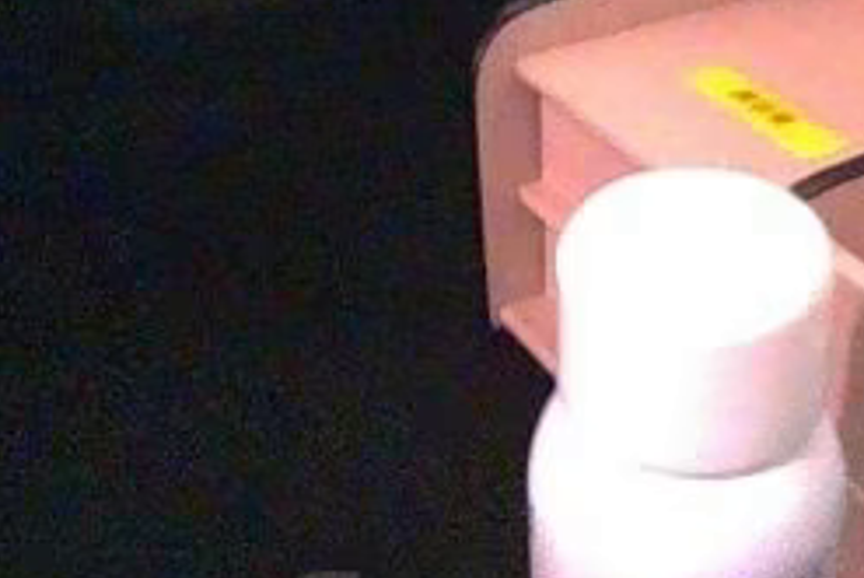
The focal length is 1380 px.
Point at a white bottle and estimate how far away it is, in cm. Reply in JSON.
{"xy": [690, 485], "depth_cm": 17.2}
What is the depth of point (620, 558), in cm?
17.6
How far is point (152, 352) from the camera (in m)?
0.390
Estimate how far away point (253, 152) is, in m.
0.488
